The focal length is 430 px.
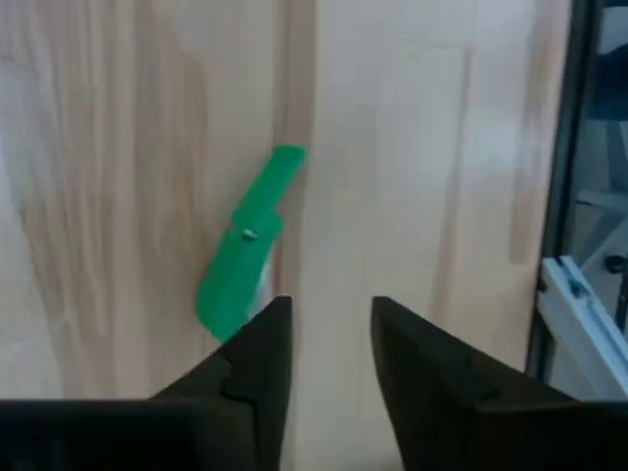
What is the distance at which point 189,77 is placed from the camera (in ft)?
0.456

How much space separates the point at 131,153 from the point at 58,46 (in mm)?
37

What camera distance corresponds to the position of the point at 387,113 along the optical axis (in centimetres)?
17.0

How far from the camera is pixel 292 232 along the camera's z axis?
16.4 cm

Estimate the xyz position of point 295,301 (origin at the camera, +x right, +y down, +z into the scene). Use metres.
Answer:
(-0.008, 0.027, 0.170)

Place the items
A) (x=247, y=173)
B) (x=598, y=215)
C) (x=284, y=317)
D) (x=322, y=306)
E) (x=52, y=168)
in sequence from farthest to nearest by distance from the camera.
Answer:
(x=598, y=215)
(x=322, y=306)
(x=247, y=173)
(x=52, y=168)
(x=284, y=317)

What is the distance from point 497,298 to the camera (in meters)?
0.214

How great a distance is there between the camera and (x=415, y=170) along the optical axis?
181 mm

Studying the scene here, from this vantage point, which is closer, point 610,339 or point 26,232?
point 26,232

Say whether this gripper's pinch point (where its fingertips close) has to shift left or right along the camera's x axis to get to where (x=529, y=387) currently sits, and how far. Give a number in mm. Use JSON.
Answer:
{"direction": "right", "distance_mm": 26}

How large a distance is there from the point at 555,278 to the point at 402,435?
0.554 feet

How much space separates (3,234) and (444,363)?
13.2cm

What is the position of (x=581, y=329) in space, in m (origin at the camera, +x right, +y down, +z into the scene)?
(0.126, 0.044, 0.204)

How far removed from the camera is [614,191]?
0.759ft

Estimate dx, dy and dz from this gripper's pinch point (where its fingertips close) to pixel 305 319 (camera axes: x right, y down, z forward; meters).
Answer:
(-0.009, 0.015, 0.064)

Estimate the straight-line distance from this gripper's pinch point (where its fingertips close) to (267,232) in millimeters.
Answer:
48

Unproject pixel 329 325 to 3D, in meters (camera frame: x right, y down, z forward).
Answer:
(0.006, 0.038, 0.179)

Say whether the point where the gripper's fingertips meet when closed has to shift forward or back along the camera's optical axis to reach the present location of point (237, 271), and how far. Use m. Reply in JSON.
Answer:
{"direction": "forward", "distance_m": 0.035}

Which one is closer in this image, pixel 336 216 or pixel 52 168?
pixel 52 168

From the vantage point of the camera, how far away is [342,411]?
191 mm

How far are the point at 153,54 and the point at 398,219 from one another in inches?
4.41

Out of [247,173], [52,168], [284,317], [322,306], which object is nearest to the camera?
[284,317]

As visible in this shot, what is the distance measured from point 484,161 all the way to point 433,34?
60 mm

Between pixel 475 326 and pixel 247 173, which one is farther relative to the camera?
pixel 475 326

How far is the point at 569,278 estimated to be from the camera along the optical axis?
21.8cm

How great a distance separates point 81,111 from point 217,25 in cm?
5.2

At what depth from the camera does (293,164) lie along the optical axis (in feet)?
0.498
